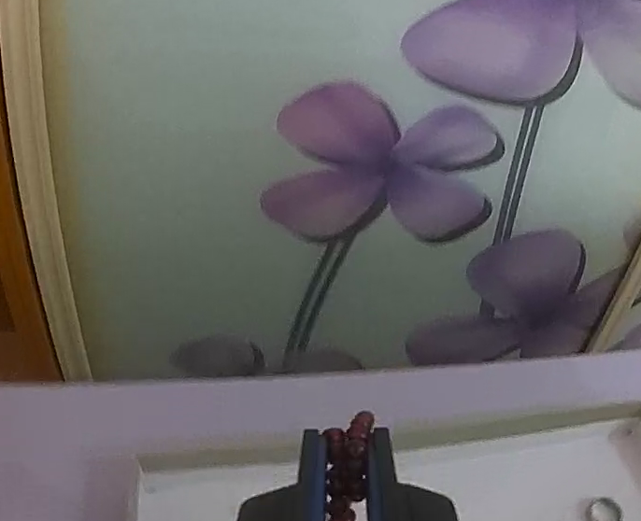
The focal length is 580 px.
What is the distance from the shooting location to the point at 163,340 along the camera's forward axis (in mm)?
787

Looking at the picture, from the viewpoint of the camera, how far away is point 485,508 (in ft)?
0.918

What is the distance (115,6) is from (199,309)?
415 millimetres

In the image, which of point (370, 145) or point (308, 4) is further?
point (370, 145)

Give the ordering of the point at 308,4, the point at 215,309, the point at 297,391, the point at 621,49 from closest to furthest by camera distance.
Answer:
the point at 297,391 < the point at 308,4 < the point at 621,49 < the point at 215,309

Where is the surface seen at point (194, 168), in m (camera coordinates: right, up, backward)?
(-0.142, 0.105, -0.636)

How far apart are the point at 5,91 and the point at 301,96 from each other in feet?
1.060

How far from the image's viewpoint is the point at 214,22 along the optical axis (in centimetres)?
53.1

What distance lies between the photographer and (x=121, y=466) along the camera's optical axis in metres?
0.286

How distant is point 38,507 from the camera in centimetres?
25.7

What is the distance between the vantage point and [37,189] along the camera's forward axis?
60.4 cm

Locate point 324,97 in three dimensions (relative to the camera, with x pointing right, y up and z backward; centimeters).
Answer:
(0.4, 17.7, -60.7)

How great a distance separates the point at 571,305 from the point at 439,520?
90.5 cm

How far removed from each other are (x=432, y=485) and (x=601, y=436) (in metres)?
0.127

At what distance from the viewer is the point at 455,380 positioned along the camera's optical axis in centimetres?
35.1

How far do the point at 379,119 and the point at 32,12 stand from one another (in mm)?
395

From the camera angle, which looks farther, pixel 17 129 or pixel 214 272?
pixel 214 272

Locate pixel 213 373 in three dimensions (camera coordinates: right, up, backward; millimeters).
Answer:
(-163, -168, -846)

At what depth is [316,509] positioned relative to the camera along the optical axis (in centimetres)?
9.0

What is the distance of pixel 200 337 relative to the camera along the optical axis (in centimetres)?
79.7

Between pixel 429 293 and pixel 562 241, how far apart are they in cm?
21.8

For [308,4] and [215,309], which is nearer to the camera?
[308,4]

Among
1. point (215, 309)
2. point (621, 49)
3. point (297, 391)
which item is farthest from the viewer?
point (215, 309)
